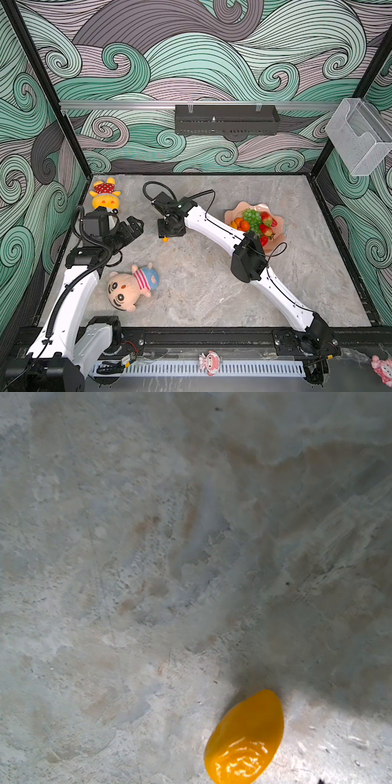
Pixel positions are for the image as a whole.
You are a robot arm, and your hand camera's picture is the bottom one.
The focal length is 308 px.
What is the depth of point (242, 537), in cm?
11.9
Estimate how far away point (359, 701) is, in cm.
11.9
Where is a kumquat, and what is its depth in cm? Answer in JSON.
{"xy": [245, 741], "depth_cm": 11.2}
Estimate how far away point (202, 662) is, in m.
0.132
